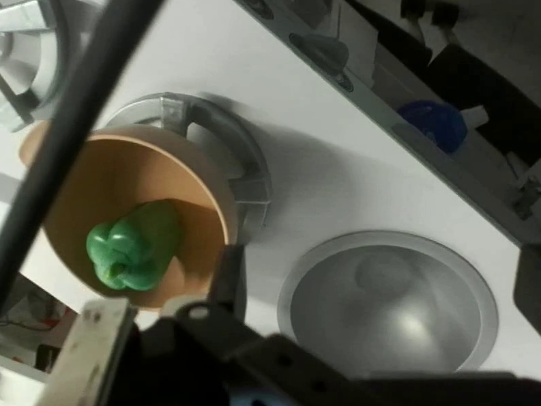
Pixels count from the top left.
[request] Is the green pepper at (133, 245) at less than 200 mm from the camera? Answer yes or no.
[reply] no
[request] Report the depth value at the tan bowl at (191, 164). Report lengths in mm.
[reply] Roughly 269 mm from the viewpoint.
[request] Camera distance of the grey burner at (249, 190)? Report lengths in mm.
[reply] It's roughly 330 mm from the lens.
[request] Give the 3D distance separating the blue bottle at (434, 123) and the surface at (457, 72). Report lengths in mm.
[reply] 225 mm
